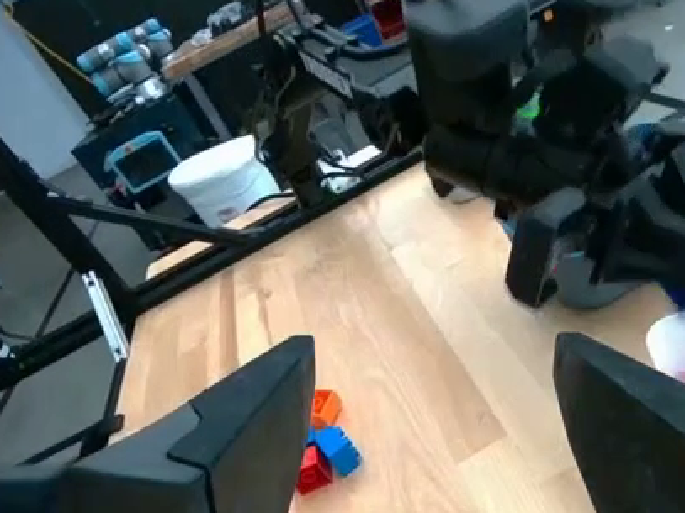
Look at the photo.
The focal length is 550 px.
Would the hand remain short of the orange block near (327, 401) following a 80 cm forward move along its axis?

Nope.

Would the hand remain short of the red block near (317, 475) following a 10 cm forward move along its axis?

Yep.

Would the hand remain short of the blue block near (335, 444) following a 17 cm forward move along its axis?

Yep.

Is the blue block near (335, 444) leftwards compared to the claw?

Yep.

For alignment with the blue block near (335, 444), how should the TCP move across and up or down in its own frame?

You'd move 2.1 in to the left and 10.0 in down.

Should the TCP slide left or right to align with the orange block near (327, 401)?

Easy: left.

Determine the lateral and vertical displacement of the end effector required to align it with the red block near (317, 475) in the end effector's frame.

Aligning the claw with the red block near (317, 475) in the gripper's frame takes 2.7 in to the left and 11.0 in down.

